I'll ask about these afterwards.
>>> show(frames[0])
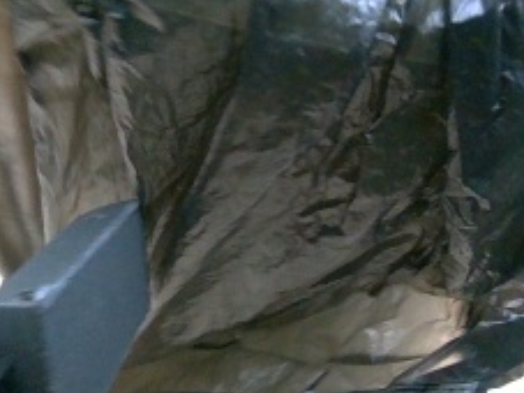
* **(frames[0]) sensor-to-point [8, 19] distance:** 8cm
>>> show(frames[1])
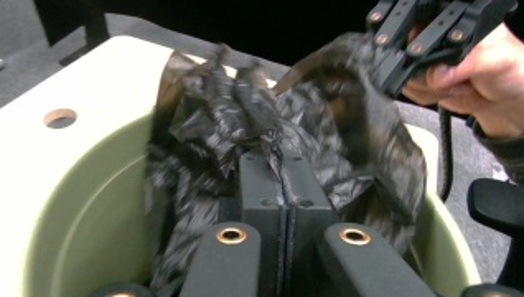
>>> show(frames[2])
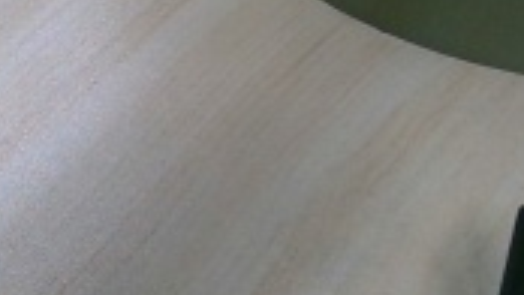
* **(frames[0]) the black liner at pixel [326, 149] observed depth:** 8cm
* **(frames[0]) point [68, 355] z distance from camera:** 7cm
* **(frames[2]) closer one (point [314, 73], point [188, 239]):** point [188, 239]
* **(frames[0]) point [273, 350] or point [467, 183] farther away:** point [273, 350]
